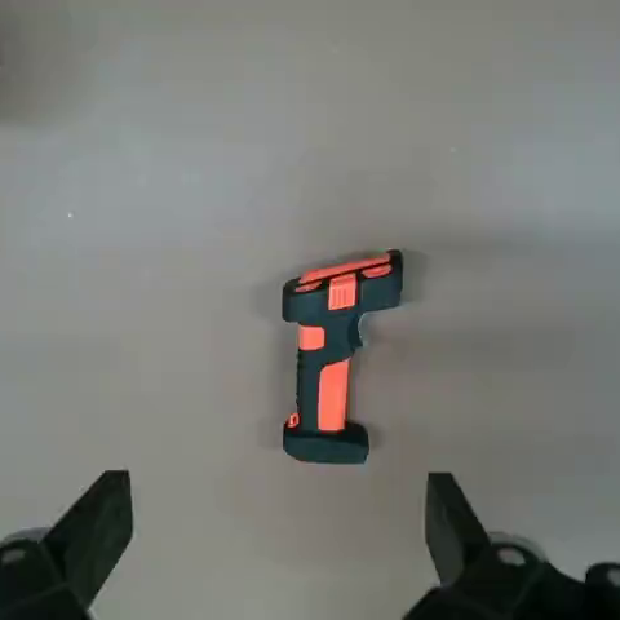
**Estimate how far the orange-and-black scanner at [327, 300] sits to the left or right of the gripper tips. (in centimetres)**
Right: 1.9 centimeters.

**How far forward of the tool tip is the orange-and-black scanner, along the tool axis? (in centimetres)**
~26.1 centimeters.

**To center the gripper's aim on the orange-and-black scanner, which vertical direction in the camera picture?**
Up.

